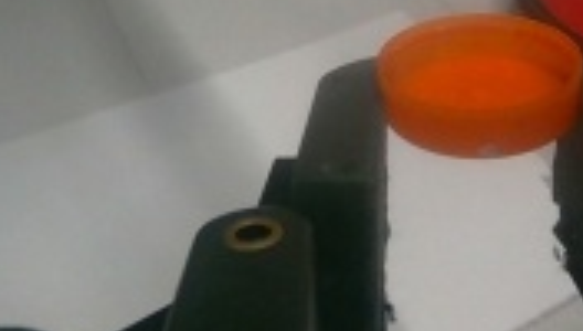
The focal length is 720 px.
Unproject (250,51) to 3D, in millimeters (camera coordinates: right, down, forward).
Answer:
(-11, -33, 210)

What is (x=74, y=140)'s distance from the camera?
19.5 centimetres

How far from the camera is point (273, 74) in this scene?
204 millimetres

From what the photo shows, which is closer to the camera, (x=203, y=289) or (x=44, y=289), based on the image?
(x=203, y=289)

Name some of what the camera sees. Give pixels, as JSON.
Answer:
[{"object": "shallow orange cap", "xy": [478, 81]}]

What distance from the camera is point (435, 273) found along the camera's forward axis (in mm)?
162

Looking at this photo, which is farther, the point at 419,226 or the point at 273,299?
the point at 419,226

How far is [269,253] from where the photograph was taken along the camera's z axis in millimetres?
68

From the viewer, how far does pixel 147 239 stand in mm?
174

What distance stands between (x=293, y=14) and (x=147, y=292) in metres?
0.095

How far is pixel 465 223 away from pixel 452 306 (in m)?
0.022

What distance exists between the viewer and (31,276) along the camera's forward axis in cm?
17.1

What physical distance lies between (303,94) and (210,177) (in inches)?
1.37

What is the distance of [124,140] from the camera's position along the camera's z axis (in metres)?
0.193

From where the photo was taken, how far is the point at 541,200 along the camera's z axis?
171mm

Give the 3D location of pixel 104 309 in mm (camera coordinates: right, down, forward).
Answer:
(-38, 30, 165)

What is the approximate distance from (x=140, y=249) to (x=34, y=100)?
5.8cm

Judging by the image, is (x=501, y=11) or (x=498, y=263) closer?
(x=498, y=263)
